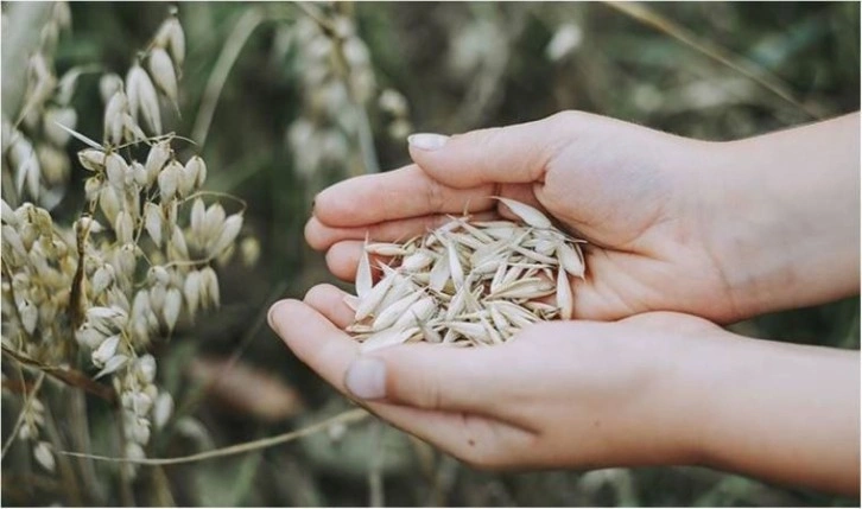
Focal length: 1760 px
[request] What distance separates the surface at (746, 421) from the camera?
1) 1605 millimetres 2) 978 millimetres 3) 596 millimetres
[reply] 3
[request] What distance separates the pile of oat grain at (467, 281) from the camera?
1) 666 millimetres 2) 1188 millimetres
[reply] 1
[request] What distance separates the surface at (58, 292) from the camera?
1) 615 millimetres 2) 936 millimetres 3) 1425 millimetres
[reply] 1
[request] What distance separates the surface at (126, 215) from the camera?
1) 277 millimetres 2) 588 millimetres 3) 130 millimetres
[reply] 2
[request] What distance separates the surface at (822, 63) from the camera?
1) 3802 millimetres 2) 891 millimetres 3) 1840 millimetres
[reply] 2
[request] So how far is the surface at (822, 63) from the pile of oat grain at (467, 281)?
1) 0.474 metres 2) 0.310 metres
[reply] 2
